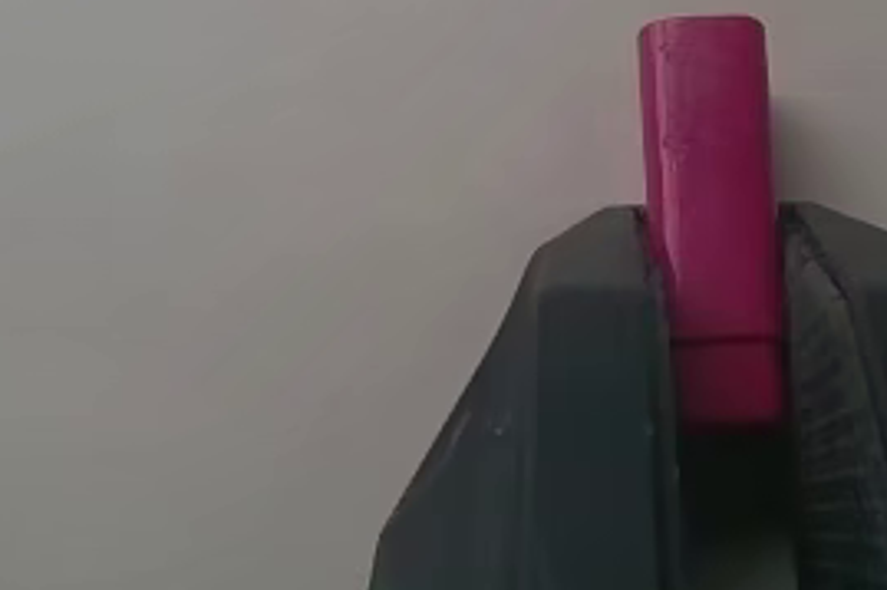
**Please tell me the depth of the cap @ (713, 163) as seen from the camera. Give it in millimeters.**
The depth is 94 mm.

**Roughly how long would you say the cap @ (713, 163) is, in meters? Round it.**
It measures roughly 0.03 m.

